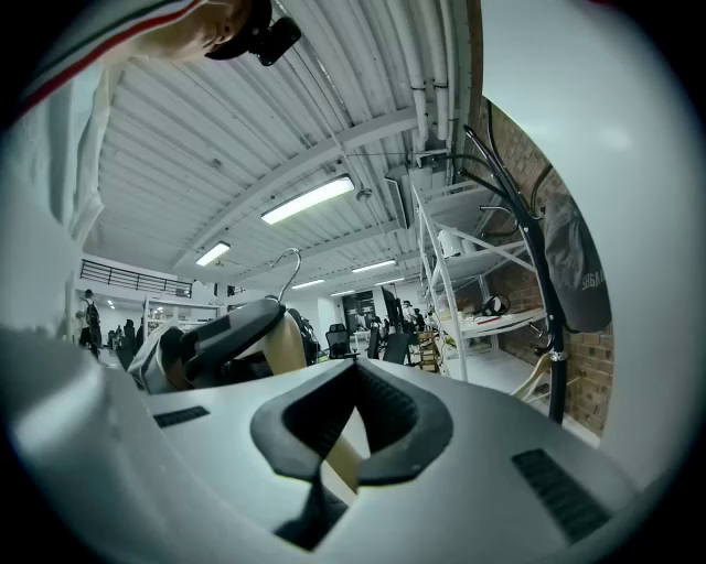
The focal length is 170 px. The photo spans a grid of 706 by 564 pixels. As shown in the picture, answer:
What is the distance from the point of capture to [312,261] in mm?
4107

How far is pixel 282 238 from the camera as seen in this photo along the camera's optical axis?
3.114m

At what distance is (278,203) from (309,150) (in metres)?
0.991

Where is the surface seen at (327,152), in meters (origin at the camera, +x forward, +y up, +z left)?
(1.350, 1.212, 0.254)

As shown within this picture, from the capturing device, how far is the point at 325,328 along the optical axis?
4.309 m

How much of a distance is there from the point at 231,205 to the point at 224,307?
133.89 inches

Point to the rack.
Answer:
[536, 266]

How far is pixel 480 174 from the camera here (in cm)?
112.4

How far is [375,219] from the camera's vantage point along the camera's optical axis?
2.979 metres

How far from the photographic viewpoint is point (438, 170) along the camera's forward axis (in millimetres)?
1525

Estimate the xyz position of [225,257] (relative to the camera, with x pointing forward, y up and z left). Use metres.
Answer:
(3.348, 0.534, 3.017)

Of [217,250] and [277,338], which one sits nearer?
[277,338]

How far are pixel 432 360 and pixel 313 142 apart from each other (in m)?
3.958

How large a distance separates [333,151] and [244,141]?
35.83 inches

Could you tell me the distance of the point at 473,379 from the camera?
1.044 meters

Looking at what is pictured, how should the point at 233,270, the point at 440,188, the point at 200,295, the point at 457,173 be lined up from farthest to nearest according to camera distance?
the point at 233,270 → the point at 200,295 → the point at 457,173 → the point at 440,188

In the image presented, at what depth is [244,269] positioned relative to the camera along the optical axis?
4131 mm

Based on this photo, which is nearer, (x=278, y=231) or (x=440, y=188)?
(x=440, y=188)
